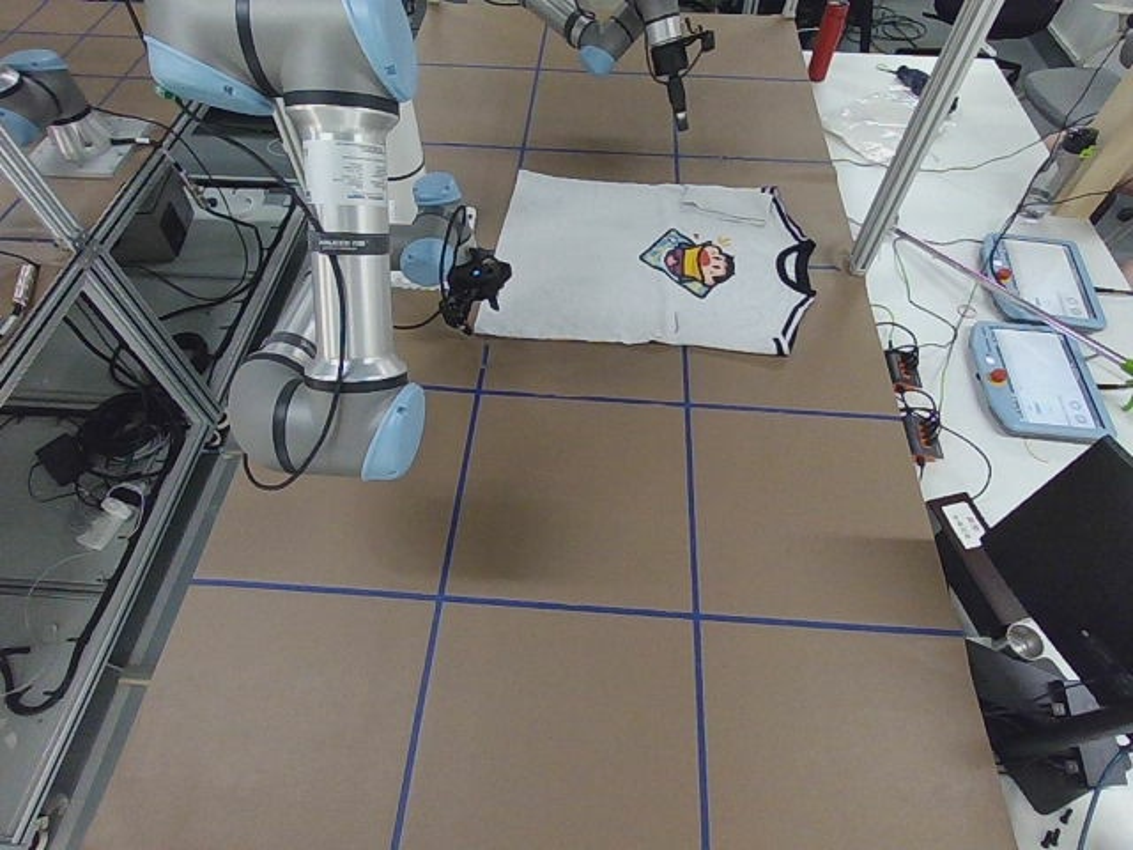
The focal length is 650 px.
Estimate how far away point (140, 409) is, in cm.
204.7
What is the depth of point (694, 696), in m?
0.939
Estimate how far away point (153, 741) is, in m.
0.907
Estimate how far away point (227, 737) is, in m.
0.909
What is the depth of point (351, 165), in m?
0.673
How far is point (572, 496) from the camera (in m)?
1.123
